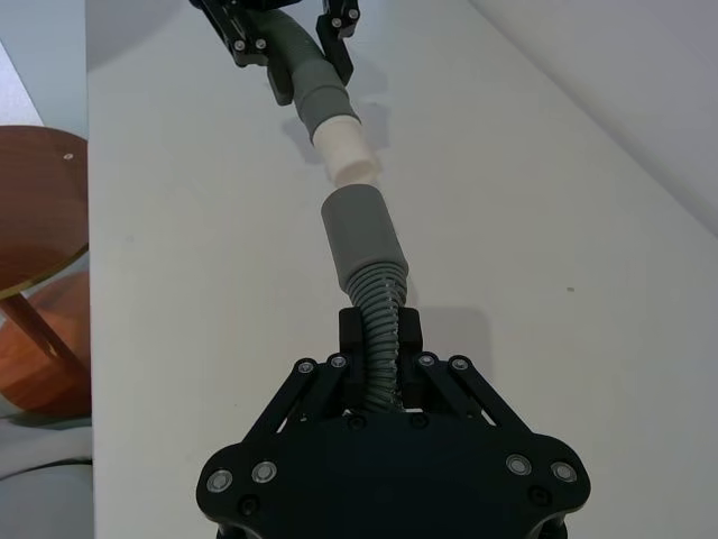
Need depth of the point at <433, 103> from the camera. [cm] ~47.4 cm
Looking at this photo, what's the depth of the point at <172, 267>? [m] ~0.314 m
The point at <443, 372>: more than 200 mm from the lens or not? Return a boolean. false
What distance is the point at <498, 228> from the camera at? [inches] ~14.5 in
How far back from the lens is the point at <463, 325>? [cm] ~31.8 cm
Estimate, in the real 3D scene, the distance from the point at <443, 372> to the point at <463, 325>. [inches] ~7.0 in
